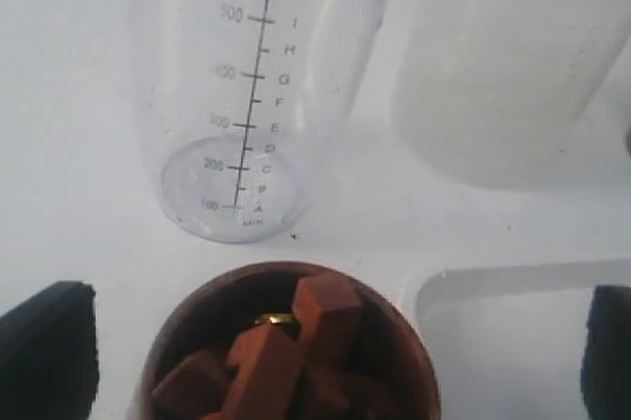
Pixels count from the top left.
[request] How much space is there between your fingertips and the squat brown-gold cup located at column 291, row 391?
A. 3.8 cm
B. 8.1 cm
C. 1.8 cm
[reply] A
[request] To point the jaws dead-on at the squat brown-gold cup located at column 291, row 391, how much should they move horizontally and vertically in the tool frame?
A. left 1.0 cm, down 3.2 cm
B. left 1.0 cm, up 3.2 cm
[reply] A
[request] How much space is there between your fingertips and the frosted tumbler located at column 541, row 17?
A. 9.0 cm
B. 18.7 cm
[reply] B
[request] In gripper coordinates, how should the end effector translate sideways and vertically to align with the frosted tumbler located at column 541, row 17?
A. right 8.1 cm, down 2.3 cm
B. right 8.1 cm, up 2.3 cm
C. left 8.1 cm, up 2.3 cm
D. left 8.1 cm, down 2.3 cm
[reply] B
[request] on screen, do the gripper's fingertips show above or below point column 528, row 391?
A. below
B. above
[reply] B
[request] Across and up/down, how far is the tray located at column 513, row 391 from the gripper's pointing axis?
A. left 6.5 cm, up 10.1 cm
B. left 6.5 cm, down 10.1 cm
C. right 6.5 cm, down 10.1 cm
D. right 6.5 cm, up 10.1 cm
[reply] C
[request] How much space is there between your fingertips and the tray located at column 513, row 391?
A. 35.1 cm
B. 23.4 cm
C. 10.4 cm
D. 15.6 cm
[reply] D
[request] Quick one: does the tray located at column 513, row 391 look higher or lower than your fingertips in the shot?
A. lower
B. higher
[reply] A
